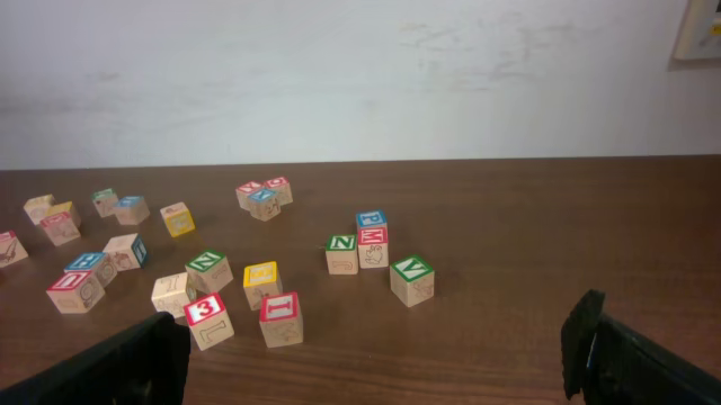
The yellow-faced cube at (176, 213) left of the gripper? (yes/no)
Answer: Yes
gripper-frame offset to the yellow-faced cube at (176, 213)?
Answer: Left 235 mm / down 136 mm / forward 345 mm
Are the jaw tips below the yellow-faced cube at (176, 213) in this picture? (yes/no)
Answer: Yes
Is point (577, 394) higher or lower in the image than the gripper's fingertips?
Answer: Lower
